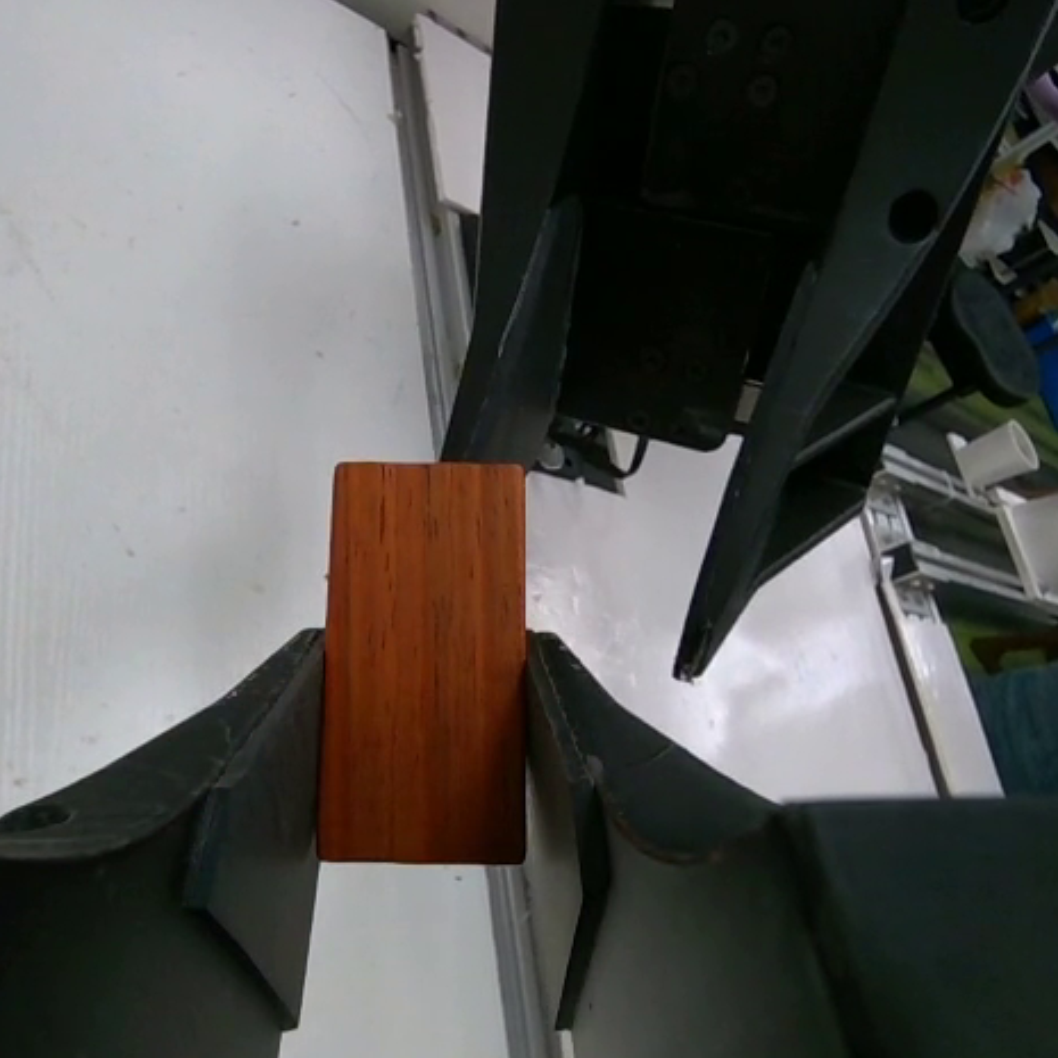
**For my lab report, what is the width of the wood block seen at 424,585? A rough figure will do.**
0.03 metres

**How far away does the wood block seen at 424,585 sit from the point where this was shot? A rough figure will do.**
0.13 metres

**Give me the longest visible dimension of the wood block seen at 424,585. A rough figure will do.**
0.06 metres

